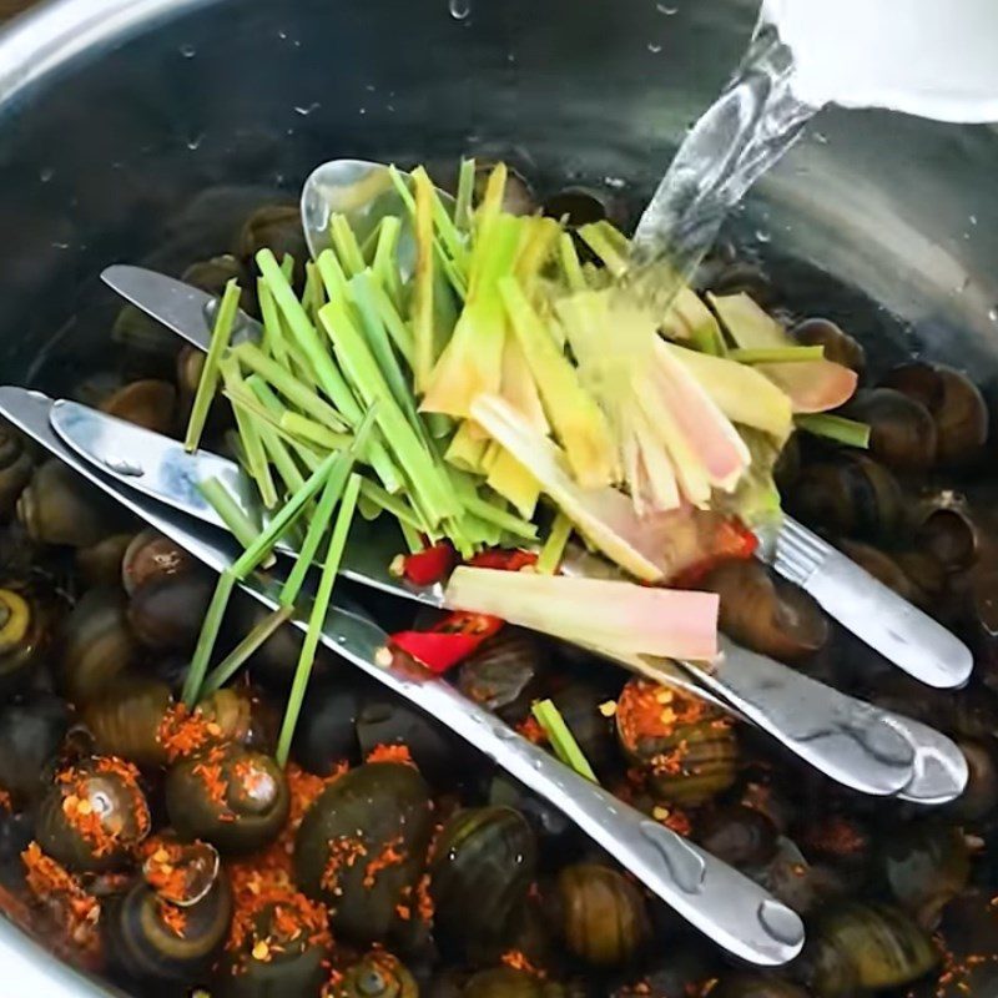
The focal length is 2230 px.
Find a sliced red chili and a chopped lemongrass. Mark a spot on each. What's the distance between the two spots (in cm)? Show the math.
Sliced red chili: pixel (448, 639), depth ≈ 50.1 cm
Chopped lemongrass: pixel (318, 618), depth ≈ 49.3 cm
Gap in the image plane ≈ 2.9 cm
Depth gap = 50.1 - 49.3 = 0.8 cm
Straight-line distance = √(gap in the image plane² + depth gap²) = √(2.9² + 0.8²) = 3.0 cm
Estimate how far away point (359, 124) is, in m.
0.589
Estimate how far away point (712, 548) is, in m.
0.518
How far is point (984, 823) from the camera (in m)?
0.504
